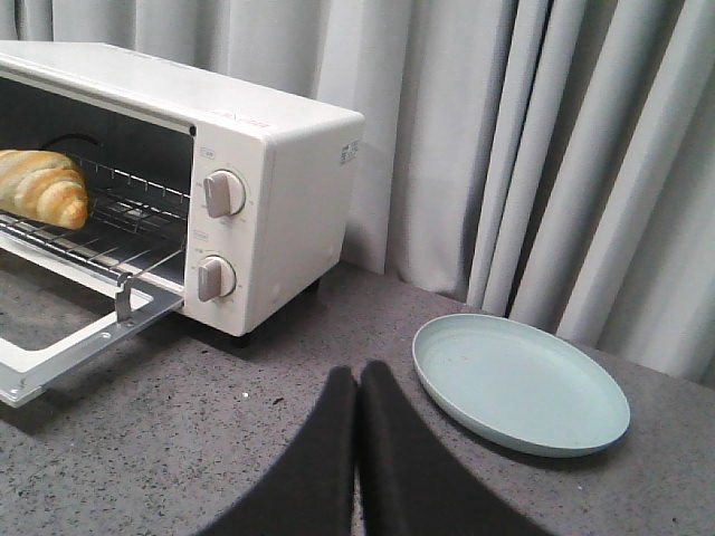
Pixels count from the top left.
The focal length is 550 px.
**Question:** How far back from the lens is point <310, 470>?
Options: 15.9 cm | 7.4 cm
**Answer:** 7.4 cm

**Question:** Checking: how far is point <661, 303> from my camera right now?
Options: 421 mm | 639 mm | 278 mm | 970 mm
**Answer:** 639 mm

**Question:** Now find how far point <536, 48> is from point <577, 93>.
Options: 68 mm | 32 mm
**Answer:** 68 mm

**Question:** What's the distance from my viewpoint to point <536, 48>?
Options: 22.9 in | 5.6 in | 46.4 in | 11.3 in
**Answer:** 22.9 in

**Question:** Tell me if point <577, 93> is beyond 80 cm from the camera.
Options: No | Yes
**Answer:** No

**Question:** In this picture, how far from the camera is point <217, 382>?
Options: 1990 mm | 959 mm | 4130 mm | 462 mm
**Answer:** 462 mm

